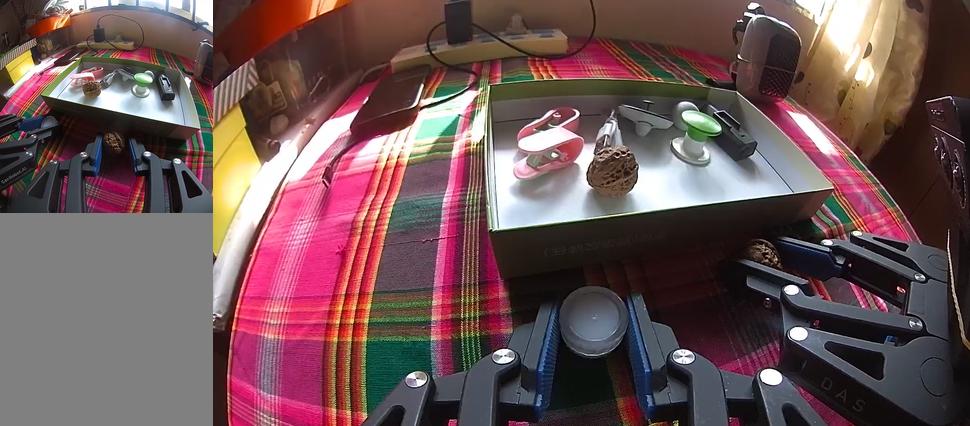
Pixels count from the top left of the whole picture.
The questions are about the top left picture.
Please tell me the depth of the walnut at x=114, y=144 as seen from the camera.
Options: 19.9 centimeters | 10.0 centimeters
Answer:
10.0 centimeters
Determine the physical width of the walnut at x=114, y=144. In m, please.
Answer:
0.022 meters
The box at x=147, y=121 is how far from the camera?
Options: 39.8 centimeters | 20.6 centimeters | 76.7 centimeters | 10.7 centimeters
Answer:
10.7 centimeters
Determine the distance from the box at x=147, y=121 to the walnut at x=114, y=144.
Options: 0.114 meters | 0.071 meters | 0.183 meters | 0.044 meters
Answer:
0.044 meters
